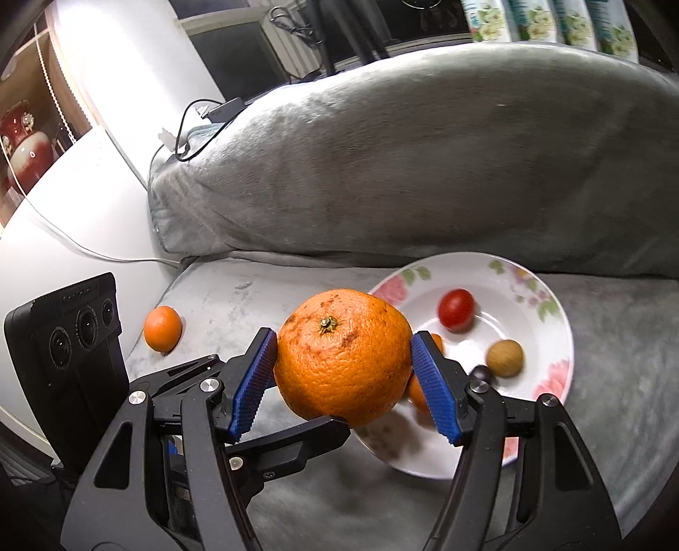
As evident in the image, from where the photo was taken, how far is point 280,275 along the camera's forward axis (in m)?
0.346

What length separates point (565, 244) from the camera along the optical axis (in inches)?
6.28

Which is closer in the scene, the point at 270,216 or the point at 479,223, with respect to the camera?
the point at 479,223

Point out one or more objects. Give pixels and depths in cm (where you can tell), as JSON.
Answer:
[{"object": "white flowered plate", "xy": [551, 321], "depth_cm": 14.1}, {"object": "small orange fruit", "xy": [418, 394]}, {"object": "red cherry tomato", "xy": [456, 308], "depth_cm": 18.4}, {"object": "big grey pillow", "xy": [424, 169], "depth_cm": 17.3}, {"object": "brown round fruit", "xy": [504, 358], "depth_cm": 14.4}, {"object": "large orange", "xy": [343, 364], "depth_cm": 10.2}]

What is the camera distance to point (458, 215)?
193 mm

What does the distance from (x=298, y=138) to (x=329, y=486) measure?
27.6 centimetres

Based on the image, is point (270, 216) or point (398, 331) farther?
point (270, 216)

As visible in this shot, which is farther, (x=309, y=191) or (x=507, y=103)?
(x=309, y=191)

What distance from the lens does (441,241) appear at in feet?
0.743

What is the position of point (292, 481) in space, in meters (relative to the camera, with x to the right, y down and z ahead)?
(-0.040, 0.176, 0.158)

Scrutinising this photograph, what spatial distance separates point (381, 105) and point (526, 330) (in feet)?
0.637

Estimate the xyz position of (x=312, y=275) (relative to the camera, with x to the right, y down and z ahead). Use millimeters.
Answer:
(-36, 10, 322)

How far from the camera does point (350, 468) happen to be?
0.508 ft

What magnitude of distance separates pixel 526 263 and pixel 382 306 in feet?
0.545

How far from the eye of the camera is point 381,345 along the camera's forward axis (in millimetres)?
108

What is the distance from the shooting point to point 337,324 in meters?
0.113

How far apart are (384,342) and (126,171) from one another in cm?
57.8

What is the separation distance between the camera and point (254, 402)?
0.270 ft
